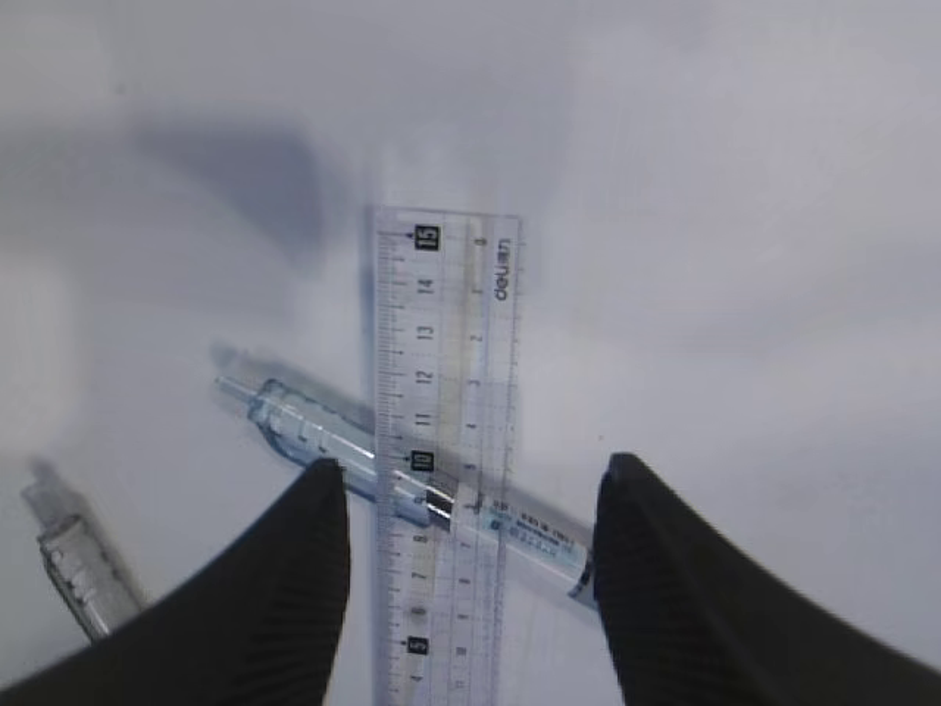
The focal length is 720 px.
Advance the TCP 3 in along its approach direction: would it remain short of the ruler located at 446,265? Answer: no
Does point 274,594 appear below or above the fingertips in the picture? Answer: below
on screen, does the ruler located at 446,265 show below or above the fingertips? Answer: above
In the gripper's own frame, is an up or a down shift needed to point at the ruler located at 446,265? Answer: up
